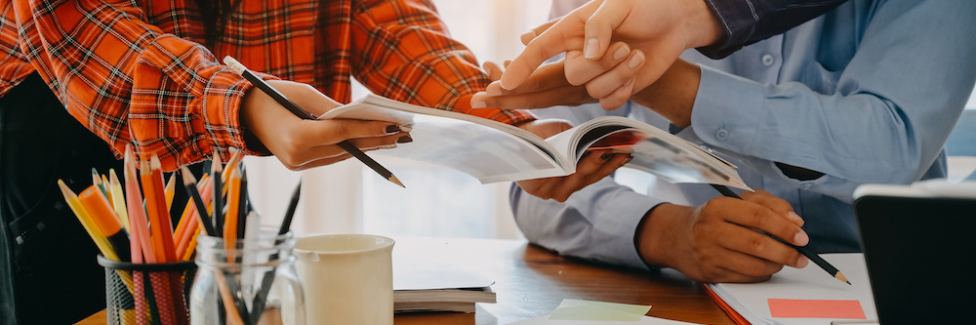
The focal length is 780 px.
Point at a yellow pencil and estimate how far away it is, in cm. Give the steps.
Pixel: (87, 222)
Opposite edges: (58, 180), (114, 260)
Apparent size = √((114 − 58)² + (260 − 180)²) = 98 px
Physical size ≈ 6.8 cm
Distance = focal length × physical size ÷ apparent size = 780 × 6.8 ÷ 98 = 54.1 cm
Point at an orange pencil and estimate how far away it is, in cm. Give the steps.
Pixel: (232, 209)
Opposite edges: (228, 249), (236, 168)
Apparent size = √((236 − 228)² + (249 − 168)²) = 81 px
Physical size ≈ 5.5 cm
Distance = focal length × physical size ÷ apparent size = 780 × 5.5 ÷ 81 = 53.0 cm
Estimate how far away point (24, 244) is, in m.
0.89
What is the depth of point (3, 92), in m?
0.89
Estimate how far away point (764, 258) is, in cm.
78.4
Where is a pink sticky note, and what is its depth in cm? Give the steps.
Pixel: (815, 308)
Opposite edges: (769, 306), (863, 310)
Apparent size = √((863 − 769)² + (310 − 306)²) = 94 px
Physical size ≈ 8.4 cm
Distance = focal length × physical size ÷ apparent size = 780 × 8.4 ÷ 94 = 69.7 cm
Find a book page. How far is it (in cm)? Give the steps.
Pixel: (458, 142)
Opposite edges: (331, 110), (565, 173)
Apparent size = √((565 − 331)² + (173 − 110)²) = 242 px
Physical size ≈ 21.7 cm
Distance = focal length × physical size ÷ apparent size = 780 × 21.7 ÷ 242 = 69.9 cm
